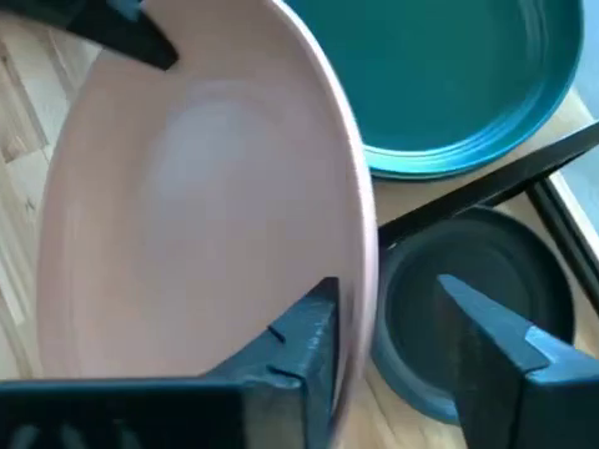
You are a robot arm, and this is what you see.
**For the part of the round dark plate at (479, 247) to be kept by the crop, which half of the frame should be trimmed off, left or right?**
left

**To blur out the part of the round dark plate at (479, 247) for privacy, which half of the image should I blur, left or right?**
right

